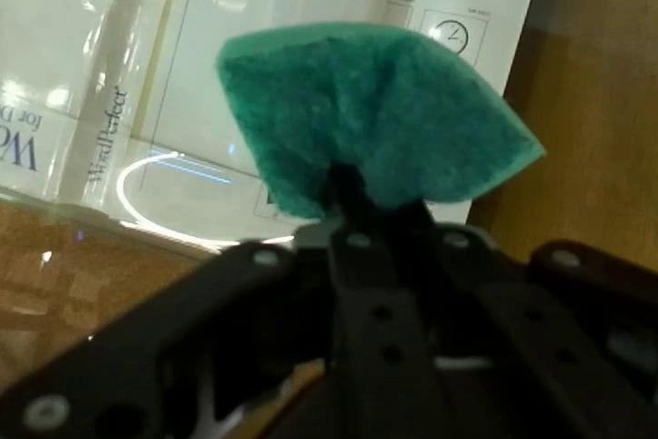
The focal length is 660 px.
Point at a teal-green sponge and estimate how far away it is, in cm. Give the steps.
Location: (386, 100)
Endpoints: (370, 24), (391, 207)
Size in the image = sqrt((391 - 370)**2 + (207 - 24)**2) = 184 px
True size ~ 4.3 cm
Depth = focal length * true size / size in the image = 660 * 4.3 / 184 = 15.4 cm
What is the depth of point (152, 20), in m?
0.351
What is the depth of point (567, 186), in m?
0.312
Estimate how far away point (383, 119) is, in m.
0.153
